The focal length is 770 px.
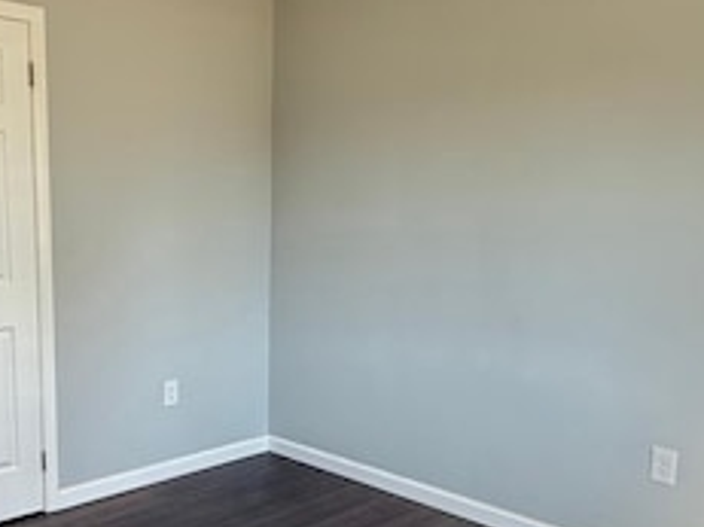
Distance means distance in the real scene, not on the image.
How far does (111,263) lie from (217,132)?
2.87 ft

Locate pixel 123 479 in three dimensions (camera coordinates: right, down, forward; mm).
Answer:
(-1104, 1035, 3475)

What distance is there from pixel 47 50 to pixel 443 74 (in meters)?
1.65

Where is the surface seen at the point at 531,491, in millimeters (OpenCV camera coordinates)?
(705, 945, 3199)

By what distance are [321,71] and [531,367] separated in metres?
1.74

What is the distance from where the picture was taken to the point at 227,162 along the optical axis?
12.7ft

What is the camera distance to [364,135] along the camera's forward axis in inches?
146

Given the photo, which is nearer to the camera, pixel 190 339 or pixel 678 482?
pixel 678 482

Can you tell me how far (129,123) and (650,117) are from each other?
6.88ft

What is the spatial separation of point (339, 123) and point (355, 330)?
100 cm

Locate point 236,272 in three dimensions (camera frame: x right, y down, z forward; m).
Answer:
(-0.63, 0.06, 3.96)

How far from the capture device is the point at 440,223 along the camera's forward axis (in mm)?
3448

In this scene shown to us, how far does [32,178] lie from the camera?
10.1ft

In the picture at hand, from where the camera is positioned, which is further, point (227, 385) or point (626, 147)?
point (227, 385)

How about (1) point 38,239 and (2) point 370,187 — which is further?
(2) point 370,187

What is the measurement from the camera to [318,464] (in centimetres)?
394

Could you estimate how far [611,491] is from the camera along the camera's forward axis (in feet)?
9.86

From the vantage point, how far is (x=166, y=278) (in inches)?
143

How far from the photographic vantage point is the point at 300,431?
405 centimetres

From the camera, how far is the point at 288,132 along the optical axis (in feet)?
13.2

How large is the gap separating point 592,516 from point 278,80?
253cm
